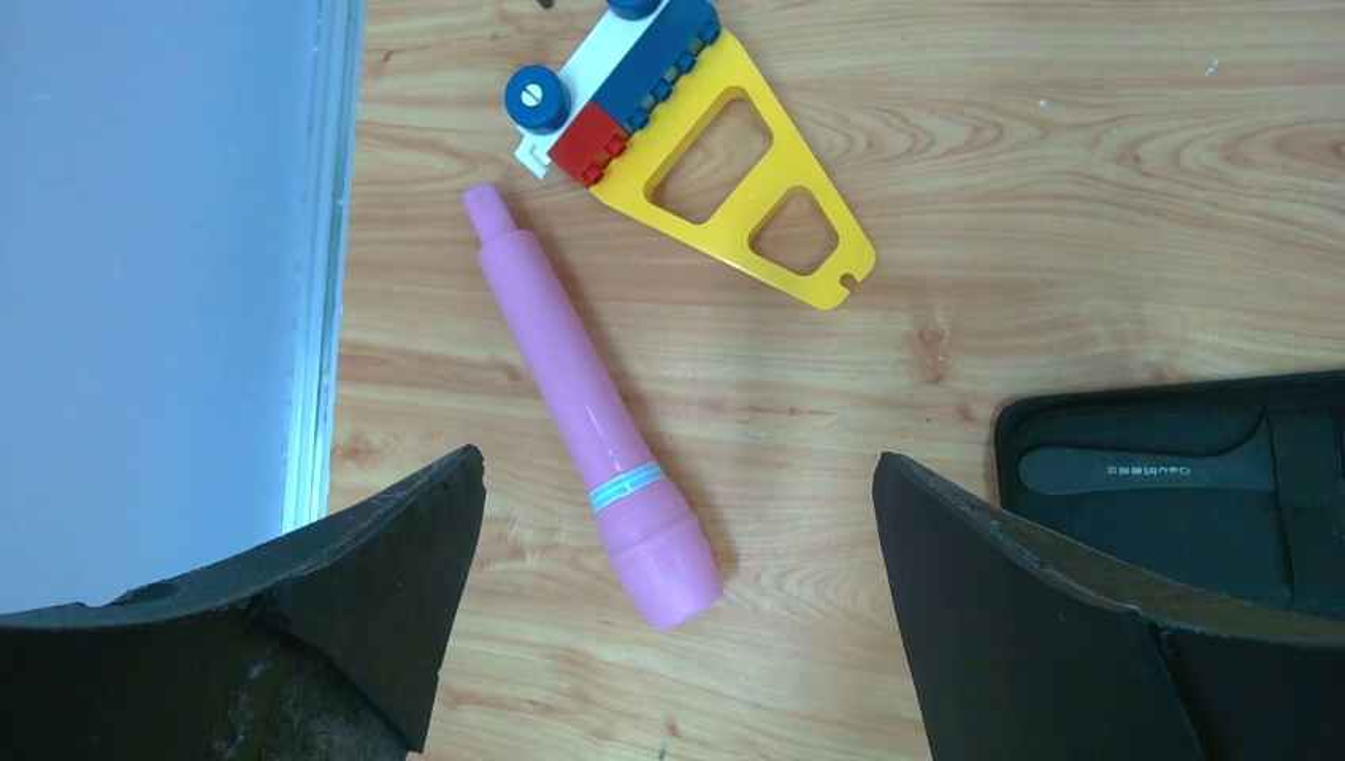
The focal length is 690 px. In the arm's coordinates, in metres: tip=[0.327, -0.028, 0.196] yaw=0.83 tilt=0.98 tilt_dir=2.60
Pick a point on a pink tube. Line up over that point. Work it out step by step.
Pink tube: at (651, 531)
Spot straight below the gripper: (786, 446)
Gap right in the image ≈ -0.053 m
Gap up in the image ≈ -0.037 m
Image right, in the arm's axes = (cos(yaw), sin(yaw)) = (cos(0.83), sin(0.83)) = (0.675, 0.738)
Image up, in the arm's axes = (-sin(yaw), cos(yaw)) = (-0.738, 0.675)
Move = gap right × image right + gap up × image up = -0.053 × (0.675, 0.738) + (-0.037) × (-0.738, 0.675) = (-0.008, -0.064) m
New position = tip + move = (0.327, -0.028) + (-0.008, -0.064) = (0.319, -0.092) m
Length of the move = √((-0.008)² + (-0.064)²) = 0.064 m
Lined up already (within 0.02 m)? 0.064 ≥ 0.02, so no
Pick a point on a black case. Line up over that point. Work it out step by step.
Black case: at (1244, 539)
Spot straight below the gripper: (786, 446)
Gap right in the image ≈ 0.183 m
Gap up in the image ≈ -0.032 m
Image right, in the arm's axes = (cos(yaw), sin(yaw)) = (cos(0.83), sin(0.83)) = (0.675, 0.738)
Image up, in the arm's axes = (-sin(yaw), cos(yaw)) = (-0.738, 0.675)
Move = gap right × image right + gap up × image up = 0.183 × (0.675, 0.738) + (-0.032) × (-0.738, 0.675) = (0.147, 0.113) m
New position = tip + move = (0.327, -0.028) + (0.147, 0.113) = (0.474, 0.085) m
Length of the move = √(0.147² + 0.113²) = 0.185 m
Lined up already (within 0.02 m)? 0.185 ≥ 0.02, so no
